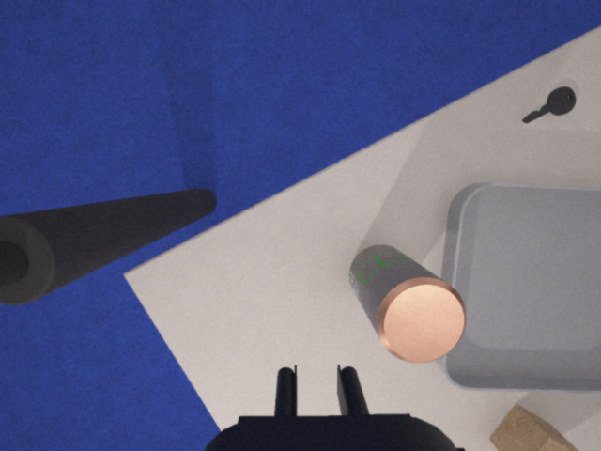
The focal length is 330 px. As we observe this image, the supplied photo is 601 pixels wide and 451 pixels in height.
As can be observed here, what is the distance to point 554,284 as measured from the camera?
1.190ft

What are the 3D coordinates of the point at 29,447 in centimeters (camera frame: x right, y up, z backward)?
(-95.0, -77.9, -116.3)

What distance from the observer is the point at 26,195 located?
103.5 cm

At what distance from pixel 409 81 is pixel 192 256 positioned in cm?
93.9

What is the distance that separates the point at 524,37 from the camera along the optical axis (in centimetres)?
101.3

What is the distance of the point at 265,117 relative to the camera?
1.023 meters

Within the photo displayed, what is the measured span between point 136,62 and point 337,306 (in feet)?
3.281

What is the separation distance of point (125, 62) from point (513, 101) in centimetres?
104.6

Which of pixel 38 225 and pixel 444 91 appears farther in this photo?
pixel 444 91

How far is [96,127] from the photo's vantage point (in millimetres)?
1011

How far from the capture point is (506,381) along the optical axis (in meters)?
0.368

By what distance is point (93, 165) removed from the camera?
1028 mm

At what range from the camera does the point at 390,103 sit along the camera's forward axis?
3.376 ft

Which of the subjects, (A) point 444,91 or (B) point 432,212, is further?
(A) point 444,91

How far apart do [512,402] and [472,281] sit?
0.524 ft

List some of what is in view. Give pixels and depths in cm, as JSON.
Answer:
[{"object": "cube", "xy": [528, 433], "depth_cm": 35.5}, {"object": "key", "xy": [555, 104], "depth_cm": 33.4}, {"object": "can", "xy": [408, 304], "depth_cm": 23.4}, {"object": "tray", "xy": [526, 287], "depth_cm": 36.2}]

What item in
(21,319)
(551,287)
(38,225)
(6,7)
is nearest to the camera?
(38,225)

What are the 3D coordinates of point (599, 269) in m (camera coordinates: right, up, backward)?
(0.326, -0.048, -0.362)
